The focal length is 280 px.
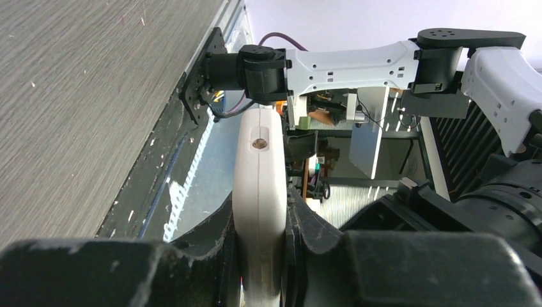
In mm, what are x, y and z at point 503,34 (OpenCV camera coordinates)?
(314, -161, 369)

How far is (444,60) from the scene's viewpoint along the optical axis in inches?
15.43

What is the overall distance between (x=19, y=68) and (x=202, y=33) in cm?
32.3

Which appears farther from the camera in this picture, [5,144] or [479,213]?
[5,144]

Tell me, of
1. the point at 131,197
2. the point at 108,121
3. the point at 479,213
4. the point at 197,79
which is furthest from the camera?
the point at 197,79

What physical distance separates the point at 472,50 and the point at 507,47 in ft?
0.12

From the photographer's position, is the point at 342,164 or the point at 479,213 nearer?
the point at 479,213

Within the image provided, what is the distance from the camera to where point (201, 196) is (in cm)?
48.8

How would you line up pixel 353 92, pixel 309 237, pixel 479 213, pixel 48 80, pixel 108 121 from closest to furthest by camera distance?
pixel 309 237, pixel 479 213, pixel 48 80, pixel 108 121, pixel 353 92

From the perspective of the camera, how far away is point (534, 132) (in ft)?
0.79

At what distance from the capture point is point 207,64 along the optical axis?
1.498 feet

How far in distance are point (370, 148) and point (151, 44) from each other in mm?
871

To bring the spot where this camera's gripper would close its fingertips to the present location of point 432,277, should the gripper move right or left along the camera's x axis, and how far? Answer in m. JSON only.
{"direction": "right", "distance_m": 0.022}

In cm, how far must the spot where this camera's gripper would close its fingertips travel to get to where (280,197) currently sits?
6.8

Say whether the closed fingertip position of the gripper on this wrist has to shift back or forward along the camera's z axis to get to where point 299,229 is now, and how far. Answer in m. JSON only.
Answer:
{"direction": "back", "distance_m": 0.067}

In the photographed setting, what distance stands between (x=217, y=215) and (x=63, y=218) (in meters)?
0.21

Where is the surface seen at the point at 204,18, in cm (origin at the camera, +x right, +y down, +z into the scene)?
(-11.7, -23.8, 48.0)

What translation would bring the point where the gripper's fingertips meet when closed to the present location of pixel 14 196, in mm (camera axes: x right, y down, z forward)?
(-179, 11, 44)

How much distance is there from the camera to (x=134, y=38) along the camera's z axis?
308mm

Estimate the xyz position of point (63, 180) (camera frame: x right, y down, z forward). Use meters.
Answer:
(-0.175, 0.022, 0.230)

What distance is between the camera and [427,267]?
0.03m

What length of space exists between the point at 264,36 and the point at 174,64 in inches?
16.52

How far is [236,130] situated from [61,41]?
456mm

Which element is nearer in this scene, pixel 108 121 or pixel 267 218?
pixel 267 218

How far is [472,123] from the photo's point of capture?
372.9 cm

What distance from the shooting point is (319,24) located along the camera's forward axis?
0.70m

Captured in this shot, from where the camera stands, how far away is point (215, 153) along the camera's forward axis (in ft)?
1.78
